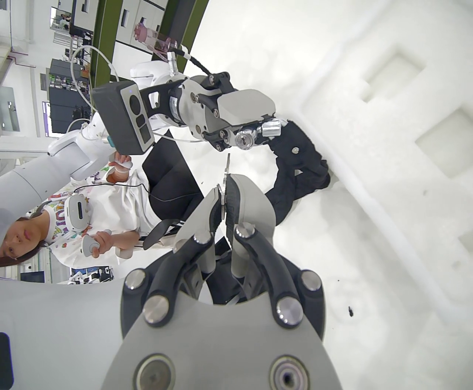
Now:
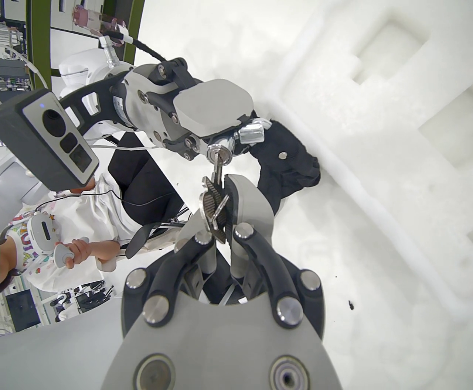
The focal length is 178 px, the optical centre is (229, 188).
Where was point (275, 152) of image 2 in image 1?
[289, 147]
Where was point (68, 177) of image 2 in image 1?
[136, 144]
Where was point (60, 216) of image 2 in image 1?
[94, 200]
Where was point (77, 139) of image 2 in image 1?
[145, 120]
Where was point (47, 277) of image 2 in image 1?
[71, 252]
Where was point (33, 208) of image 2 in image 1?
[72, 189]
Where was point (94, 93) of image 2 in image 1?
[156, 93]
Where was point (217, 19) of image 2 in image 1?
[257, 46]
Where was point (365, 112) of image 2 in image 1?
[370, 125]
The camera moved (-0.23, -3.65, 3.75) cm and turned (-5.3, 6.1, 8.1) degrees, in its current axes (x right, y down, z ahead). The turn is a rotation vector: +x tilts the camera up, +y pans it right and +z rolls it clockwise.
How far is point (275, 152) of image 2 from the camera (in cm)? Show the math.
Same point in image 1: (289, 147)
Lens distortion: small
With the camera's turn undone = (289, 147) rotated by (5.3, -6.1, -8.1) degrees = (263, 124)
Parallax in y = 124 - 152 = -28 px
Pixels from centre = 124 - 188 = -64 px
Depth = (focal length · move down - pixels from centre · move ahead) / parallax = (178 · (-3.65) - (-64) · 3.75) / (-28) = (-649.7 - (-240)) / (-28) = -409.7 / (-28) = 14.6 cm
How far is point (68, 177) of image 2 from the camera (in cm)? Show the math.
Same point in image 1: (136, 144)
Lens distortion: too large to triangulate
Depth ≈ 12.1 cm
